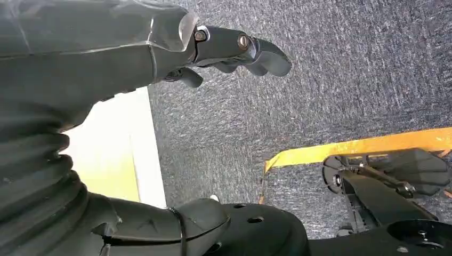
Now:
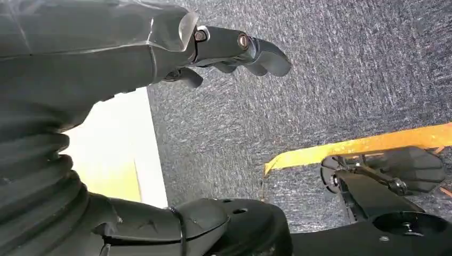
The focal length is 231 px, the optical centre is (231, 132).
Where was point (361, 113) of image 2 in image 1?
[366, 113]
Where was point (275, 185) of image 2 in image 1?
[275, 183]
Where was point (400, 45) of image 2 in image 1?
[409, 45]
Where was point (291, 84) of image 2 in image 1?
[295, 81]
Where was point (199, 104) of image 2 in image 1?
[200, 99]
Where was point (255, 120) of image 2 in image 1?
[257, 117]
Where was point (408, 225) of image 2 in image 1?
[424, 233]
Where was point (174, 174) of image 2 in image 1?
[172, 169]
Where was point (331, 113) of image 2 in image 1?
[336, 112]
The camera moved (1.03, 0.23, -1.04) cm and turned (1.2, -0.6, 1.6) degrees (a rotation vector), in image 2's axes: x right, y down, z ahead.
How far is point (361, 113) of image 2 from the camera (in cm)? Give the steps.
Match in image 1: (366, 113)
Lens distortion: small
With the camera's turn undone = (366, 113) rotated by (-1.2, 0.6, -1.6) degrees = (369, 114)
Disparity in x = 369 - 361 = 8 px, too small to triangulate
Depth: about 48.5 cm
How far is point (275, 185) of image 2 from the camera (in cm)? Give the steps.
Match in image 1: (275, 183)
Lens distortion: small
With the camera's turn undone = (275, 183) rotated by (-1.2, 0.6, -1.6) degrees = (279, 187)
Disparity in x = 279 - 275 = 4 px, too small to triangulate
Depth: about 64.9 cm
